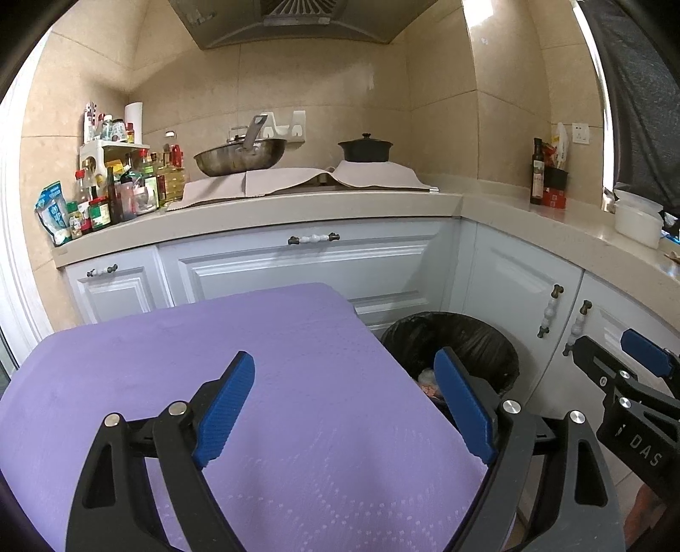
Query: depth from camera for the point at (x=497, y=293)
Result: 57.0 cm.
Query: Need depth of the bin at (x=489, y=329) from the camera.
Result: 49.1 cm.
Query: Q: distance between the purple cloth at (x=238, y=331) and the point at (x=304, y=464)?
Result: 24.3 cm.
